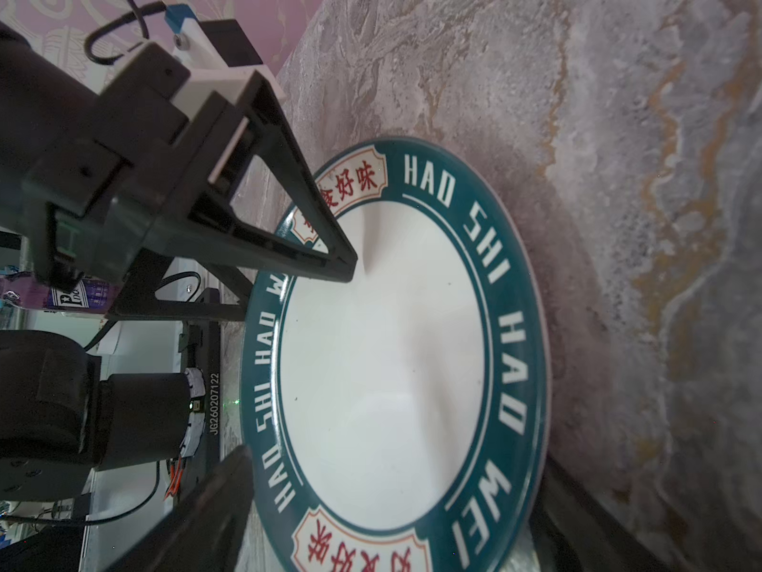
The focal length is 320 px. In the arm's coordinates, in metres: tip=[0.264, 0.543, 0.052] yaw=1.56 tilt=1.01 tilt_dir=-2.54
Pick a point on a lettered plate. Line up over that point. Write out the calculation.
Lettered plate: pixel (396, 402)
Spot straight below the gripper: (429, 449)
Error right in the picture ≈ -0.015 m
Error up in the picture ≈ 0.014 m
Picture right, in the arm's axes = (cos(yaw), sin(yaw)) = (cos(1.56), sin(1.56)) = (0.011, 1.000)
Picture up, in the arm's axes = (-sin(yaw), cos(yaw)) = (-1.000, 0.011)
Move = error right × picture right + error up × picture up = -0.015 × (0.011, 1.000) + 0.014 × (-1.000, 0.011) = (-0.014, -0.015) m
New position = tip + move = (0.264, 0.543) + (-0.014, -0.015) = (0.250, 0.528) m
Distance to move = √((-0.014)² + (-0.015)²) = 0.021 m
Lined up before the move (within 0.02 m)? 0.021 ≥ 0.02, so no
